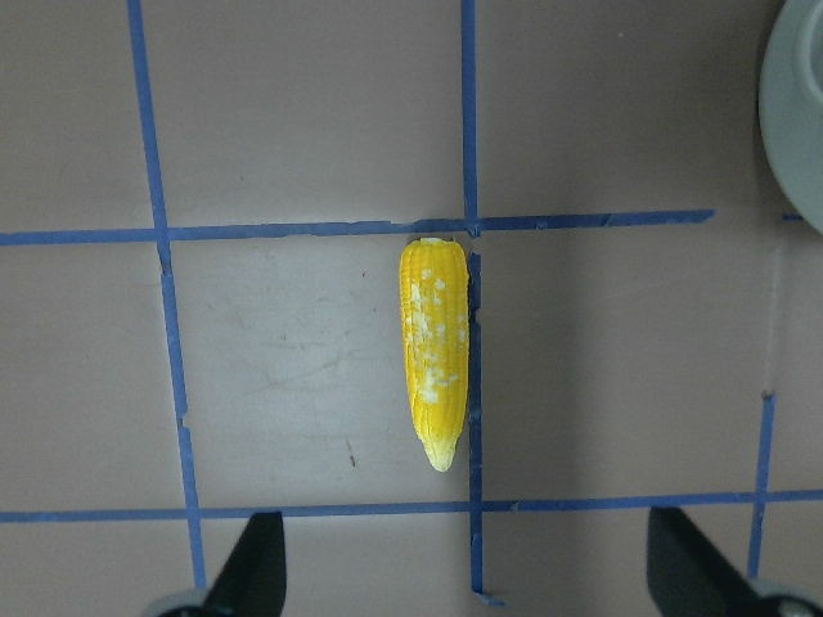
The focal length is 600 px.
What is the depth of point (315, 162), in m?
0.443
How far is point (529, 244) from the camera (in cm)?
45.6
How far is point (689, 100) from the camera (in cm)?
43.3
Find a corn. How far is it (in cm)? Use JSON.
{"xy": [432, 262], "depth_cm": 41.1}
